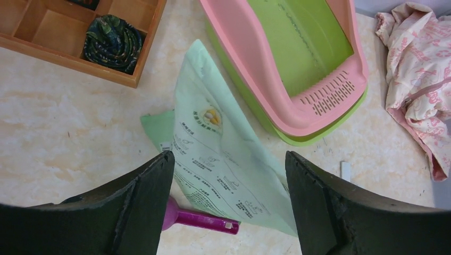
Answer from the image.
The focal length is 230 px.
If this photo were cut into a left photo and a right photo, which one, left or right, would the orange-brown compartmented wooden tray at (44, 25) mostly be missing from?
right
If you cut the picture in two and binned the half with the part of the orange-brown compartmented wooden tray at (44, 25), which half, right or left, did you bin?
left
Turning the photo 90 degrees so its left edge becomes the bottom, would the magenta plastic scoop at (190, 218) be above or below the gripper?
below
